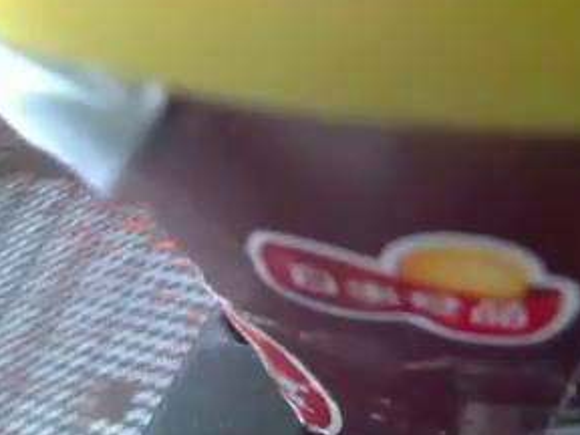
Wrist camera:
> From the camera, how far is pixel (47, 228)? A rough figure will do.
Around 49cm
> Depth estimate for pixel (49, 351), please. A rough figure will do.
Around 45cm
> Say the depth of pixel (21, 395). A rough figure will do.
Around 44cm
